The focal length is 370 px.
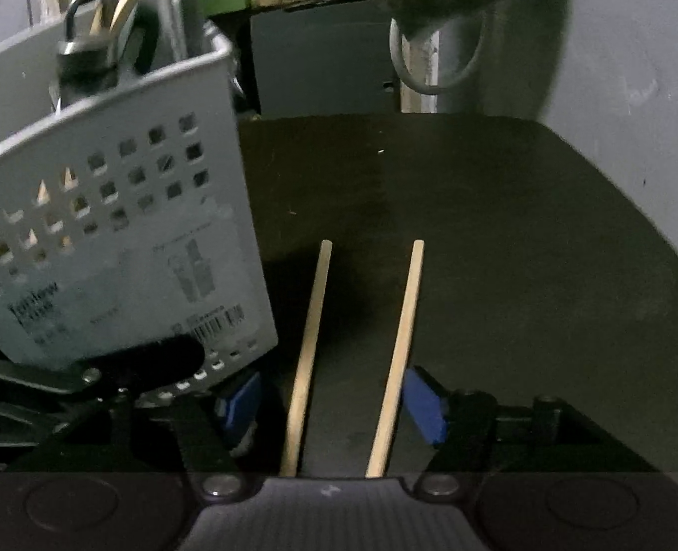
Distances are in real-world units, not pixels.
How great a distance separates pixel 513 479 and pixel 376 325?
5.86 inches

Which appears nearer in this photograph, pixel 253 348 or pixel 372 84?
pixel 253 348

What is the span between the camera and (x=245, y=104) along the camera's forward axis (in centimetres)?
150.0

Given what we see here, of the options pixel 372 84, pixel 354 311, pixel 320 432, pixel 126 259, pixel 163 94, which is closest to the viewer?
pixel 163 94

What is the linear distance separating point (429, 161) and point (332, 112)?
2.733ft

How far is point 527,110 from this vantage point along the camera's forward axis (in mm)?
476

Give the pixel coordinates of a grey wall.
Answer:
(652, 64)

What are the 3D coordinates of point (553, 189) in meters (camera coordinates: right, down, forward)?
(0.199, -0.081, 0.299)

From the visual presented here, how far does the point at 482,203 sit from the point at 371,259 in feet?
0.379

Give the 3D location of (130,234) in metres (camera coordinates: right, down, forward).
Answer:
(-0.067, -0.014, 0.106)

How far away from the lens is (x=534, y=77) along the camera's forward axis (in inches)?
17.05

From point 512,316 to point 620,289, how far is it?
0.098 meters

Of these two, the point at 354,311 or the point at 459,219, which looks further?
the point at 459,219

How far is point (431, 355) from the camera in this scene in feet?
0.601

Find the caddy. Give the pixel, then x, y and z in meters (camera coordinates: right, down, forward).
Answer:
(91, 219), at (-0.075, -0.018, 0.094)

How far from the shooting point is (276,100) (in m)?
1.026

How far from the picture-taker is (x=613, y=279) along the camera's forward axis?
21.2cm

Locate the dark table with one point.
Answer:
(477, 239)

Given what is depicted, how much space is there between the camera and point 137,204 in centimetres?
10.0

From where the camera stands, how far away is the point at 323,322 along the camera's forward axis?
203 millimetres
